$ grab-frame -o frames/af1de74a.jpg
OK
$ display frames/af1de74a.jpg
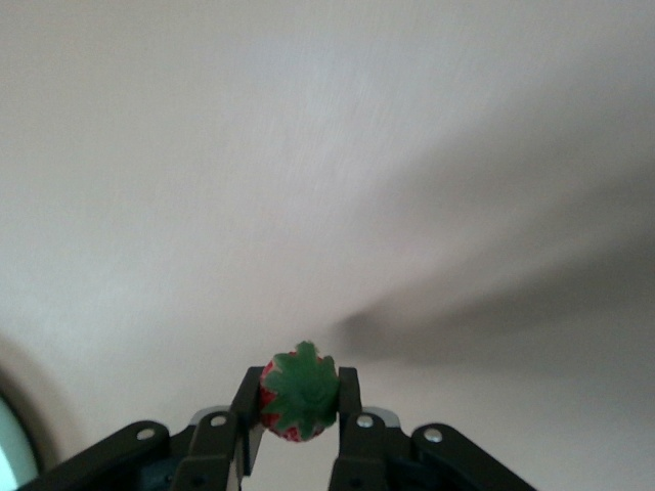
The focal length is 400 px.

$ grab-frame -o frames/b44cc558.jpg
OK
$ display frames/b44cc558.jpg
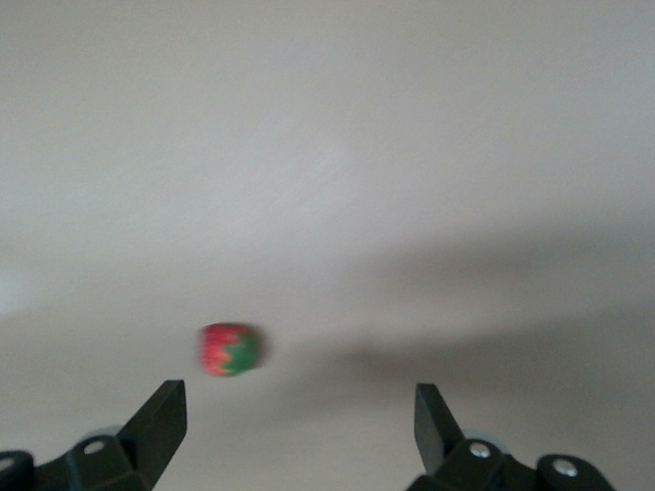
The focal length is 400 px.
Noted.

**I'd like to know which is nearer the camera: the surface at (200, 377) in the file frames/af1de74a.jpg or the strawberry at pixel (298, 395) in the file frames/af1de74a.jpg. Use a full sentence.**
Of the surface at (200, 377) in the file frames/af1de74a.jpg and the strawberry at pixel (298, 395) in the file frames/af1de74a.jpg, the shallower in depth is the strawberry at pixel (298, 395) in the file frames/af1de74a.jpg.

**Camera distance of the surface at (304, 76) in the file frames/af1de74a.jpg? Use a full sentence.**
The range from the camera to the surface at (304, 76) in the file frames/af1de74a.jpg is 177 mm.

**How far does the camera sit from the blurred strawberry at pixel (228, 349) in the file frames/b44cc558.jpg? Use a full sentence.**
The scene depth at the blurred strawberry at pixel (228, 349) in the file frames/b44cc558.jpg is 258 mm.

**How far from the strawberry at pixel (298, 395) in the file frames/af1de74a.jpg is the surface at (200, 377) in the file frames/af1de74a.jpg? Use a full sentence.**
The strawberry at pixel (298, 395) in the file frames/af1de74a.jpg lies at a distance from the surface at (200, 377) in the file frames/af1de74a.jpg of about 128 mm.

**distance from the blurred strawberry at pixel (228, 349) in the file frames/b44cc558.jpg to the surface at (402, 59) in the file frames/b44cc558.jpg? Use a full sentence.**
The actual distance between the blurred strawberry at pixel (228, 349) in the file frames/b44cc558.jpg and the surface at (402, 59) in the file frames/b44cc558.jpg is close to 207 mm.

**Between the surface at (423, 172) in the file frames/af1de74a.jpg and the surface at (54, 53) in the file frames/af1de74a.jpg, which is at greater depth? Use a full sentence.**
Comparing the surface at (423, 172) in the file frames/af1de74a.jpg with the surface at (54, 53) in the file frames/af1de74a.jpg, the object at greater depth is the surface at (54, 53) in the file frames/af1de74a.jpg.

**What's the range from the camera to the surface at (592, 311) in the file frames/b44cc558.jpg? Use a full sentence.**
Seen from the camera, the surface at (592, 311) in the file frames/b44cc558.jpg lies at a depth of 218 mm.

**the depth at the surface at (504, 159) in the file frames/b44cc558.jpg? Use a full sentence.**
The scene depth at the surface at (504, 159) in the file frames/b44cc558.jpg is 220 mm.

